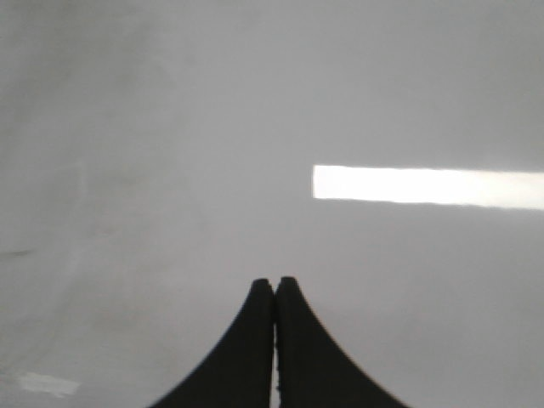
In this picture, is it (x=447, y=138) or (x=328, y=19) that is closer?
(x=447, y=138)

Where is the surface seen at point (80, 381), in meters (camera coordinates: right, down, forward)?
(-0.095, 0.090, 0.204)

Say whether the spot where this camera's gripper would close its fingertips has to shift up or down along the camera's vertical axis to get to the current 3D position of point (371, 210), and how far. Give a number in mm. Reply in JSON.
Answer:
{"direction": "up", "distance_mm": 24}

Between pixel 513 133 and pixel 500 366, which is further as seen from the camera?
pixel 513 133

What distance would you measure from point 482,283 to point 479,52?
13.3 centimetres

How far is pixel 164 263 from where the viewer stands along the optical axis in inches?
8.76

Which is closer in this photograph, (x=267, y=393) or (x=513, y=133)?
(x=267, y=393)

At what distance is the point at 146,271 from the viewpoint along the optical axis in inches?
8.75

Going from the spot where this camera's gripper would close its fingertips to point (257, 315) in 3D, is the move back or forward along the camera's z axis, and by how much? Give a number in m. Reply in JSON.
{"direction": "back", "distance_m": 0.026}

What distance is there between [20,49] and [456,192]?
33.6 cm

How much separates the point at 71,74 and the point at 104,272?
0.160m

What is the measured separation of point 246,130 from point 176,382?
5.51 inches

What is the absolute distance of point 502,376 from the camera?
0.548ft

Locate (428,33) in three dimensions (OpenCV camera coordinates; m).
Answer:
(0.092, -0.097, 0.251)

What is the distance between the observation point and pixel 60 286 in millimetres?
230

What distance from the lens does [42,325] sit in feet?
0.727

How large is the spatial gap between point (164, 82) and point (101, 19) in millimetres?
97

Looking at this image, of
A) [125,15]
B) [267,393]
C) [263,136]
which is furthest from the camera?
[125,15]

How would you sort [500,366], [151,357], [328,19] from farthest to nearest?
[328,19] → [151,357] → [500,366]

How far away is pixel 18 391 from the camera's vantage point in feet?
0.683

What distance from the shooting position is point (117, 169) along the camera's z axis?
10.12 inches

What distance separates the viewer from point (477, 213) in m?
0.198

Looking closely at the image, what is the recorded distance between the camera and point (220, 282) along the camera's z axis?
0.692ft

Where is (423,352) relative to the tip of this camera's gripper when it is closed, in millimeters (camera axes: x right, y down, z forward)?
(62, 34, 60)

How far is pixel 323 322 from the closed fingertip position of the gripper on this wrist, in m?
0.082

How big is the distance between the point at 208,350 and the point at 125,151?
0.442 ft

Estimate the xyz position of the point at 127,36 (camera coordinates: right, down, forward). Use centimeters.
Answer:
(-10.9, -11.7, 31.0)
